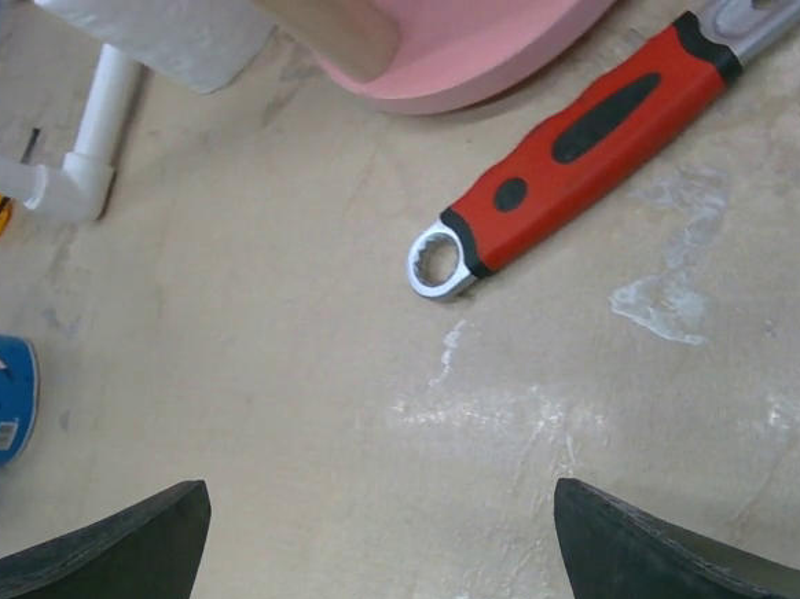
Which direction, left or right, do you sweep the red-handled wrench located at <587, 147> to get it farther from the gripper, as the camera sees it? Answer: right
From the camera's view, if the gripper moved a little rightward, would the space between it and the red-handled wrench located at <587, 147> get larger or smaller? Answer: smaller
